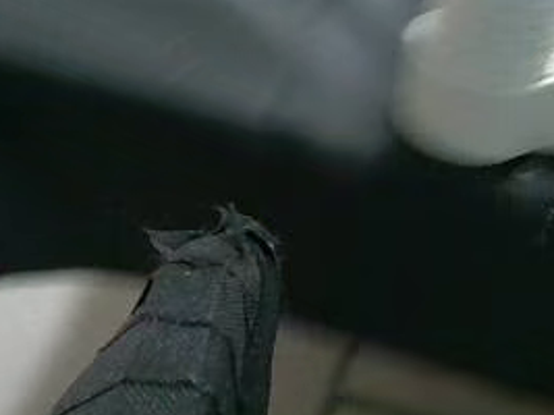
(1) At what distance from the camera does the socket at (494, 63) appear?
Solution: 0.256 metres
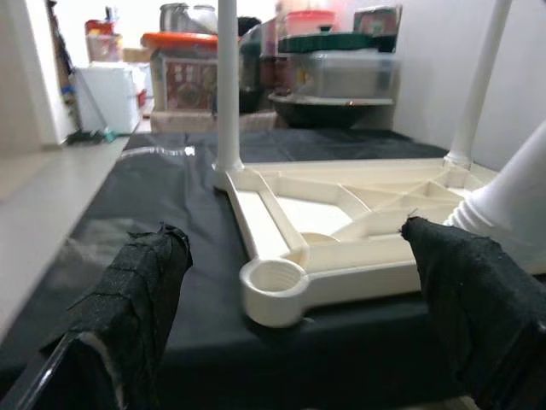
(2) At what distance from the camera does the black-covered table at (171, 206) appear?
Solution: 0.541 metres
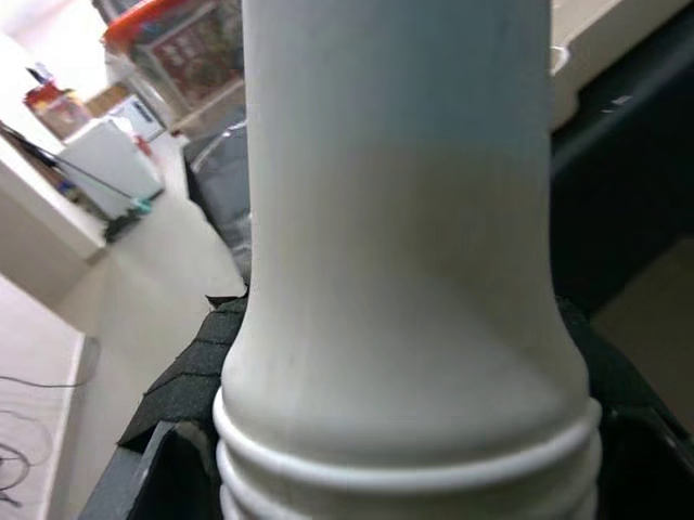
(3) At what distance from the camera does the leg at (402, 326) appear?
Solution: 0.056 metres
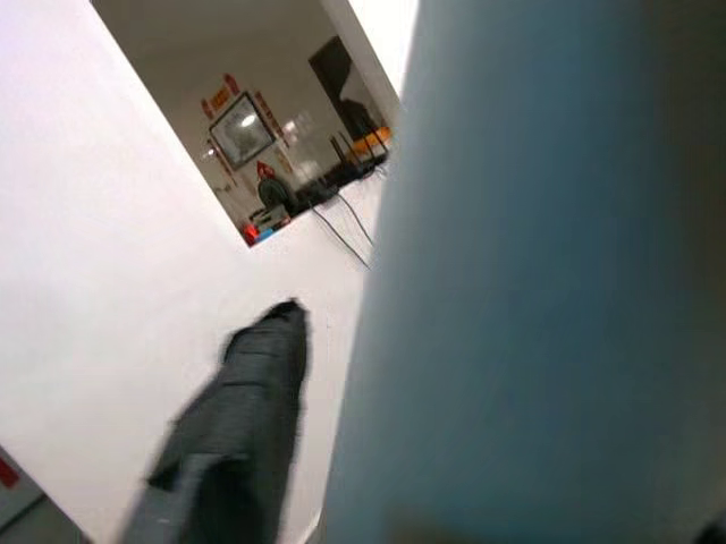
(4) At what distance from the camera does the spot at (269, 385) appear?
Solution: 0.073 metres
